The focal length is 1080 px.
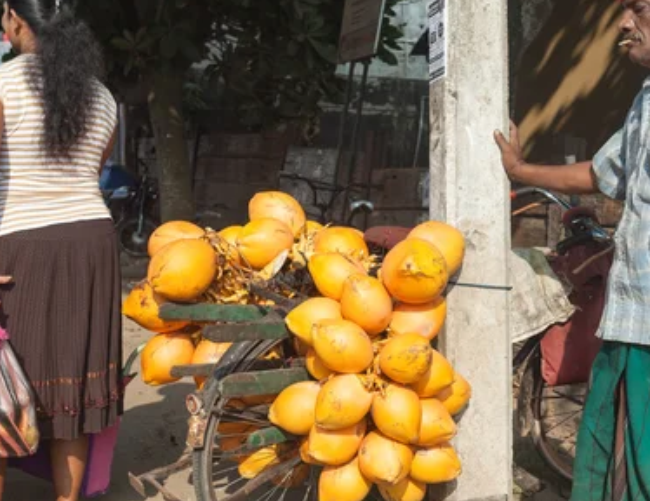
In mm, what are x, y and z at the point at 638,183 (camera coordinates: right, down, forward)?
(901, -192, 3122)

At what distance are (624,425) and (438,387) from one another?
0.56 meters

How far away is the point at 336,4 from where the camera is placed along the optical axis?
33.8 ft

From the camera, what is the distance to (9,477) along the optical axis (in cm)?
474

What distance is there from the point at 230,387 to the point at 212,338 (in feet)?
0.54

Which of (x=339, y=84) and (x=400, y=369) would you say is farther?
(x=339, y=84)

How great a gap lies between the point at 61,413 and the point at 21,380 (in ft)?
0.83

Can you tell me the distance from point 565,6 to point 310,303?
600 centimetres

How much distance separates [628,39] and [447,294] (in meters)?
0.95

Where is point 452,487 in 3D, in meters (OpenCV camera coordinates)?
(0.41, 0.77, 3.47)

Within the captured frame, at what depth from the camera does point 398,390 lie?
319 cm

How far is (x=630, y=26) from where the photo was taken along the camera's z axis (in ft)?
10.2

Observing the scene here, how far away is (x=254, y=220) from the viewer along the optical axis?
373cm

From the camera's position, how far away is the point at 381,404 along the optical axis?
318cm

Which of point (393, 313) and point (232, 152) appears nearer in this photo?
point (393, 313)

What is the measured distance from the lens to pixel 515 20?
264 inches

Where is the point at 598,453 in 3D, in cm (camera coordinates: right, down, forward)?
(85, 63, 334)

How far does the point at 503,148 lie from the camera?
3.39m

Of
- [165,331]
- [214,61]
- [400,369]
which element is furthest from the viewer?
[214,61]

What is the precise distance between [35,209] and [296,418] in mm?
1115

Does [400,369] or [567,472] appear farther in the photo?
[567,472]

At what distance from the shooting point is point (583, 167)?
347cm

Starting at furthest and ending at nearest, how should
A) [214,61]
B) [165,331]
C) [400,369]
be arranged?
[214,61], [165,331], [400,369]
